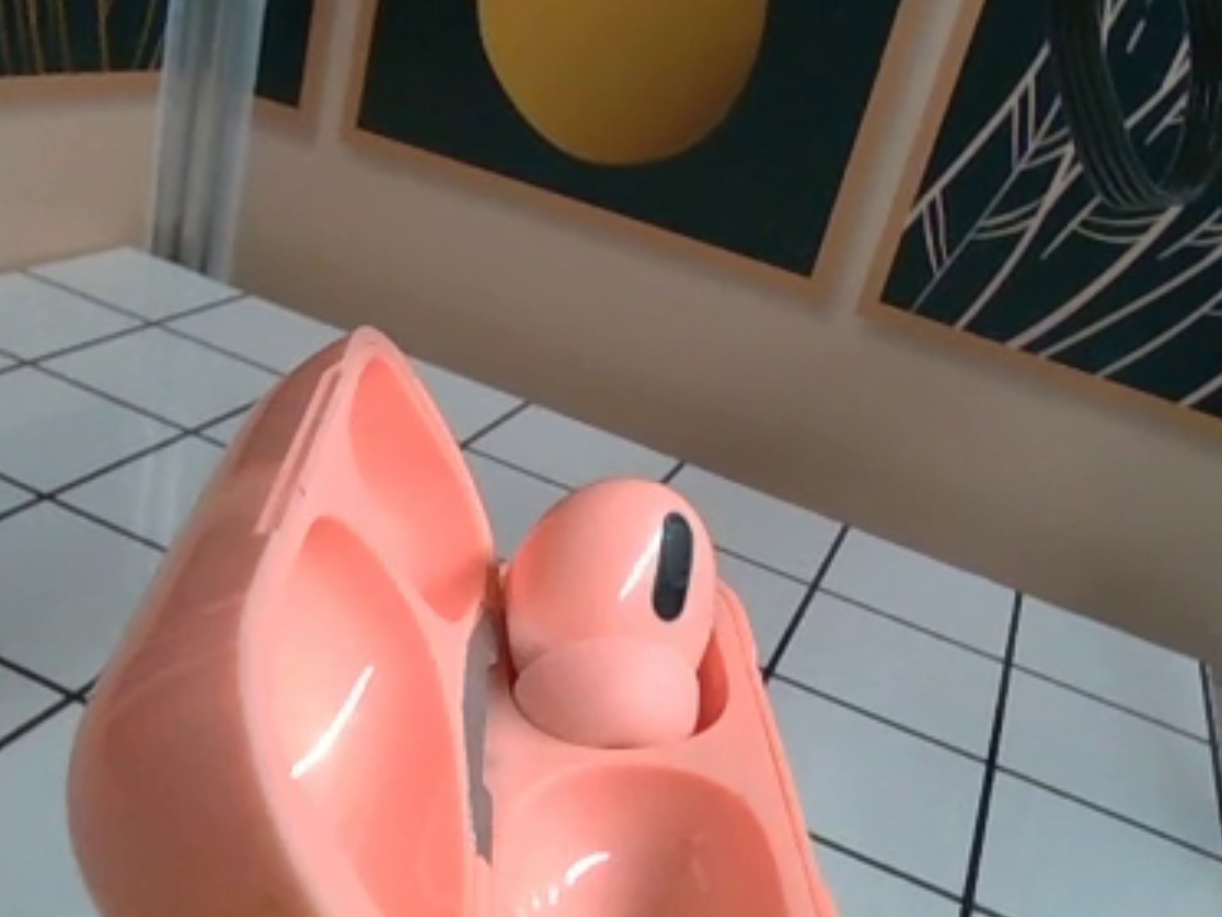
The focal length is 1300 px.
<question>Which way should the wrist camera pan, right or left, to bring the lid to the middle of the image?</question>
<answer>left</answer>
<question>If someone wrongly assumed the earbud at x=612, y=583 and the lid were equally far from the camera, would they underestimate or overestimate how big the lid is compared with the earbud at x=612, y=583?</question>
<answer>overestimate</answer>
<question>If the camera's near clipping plane were pushed steadily outward, which of the lid or the earbud at x=612, y=583 would get clipped first?</question>
<answer>the lid</answer>
<question>To reach the lid from the image centre, should the gripper move away from or towards the image's right edge?</question>
<answer>away from</answer>
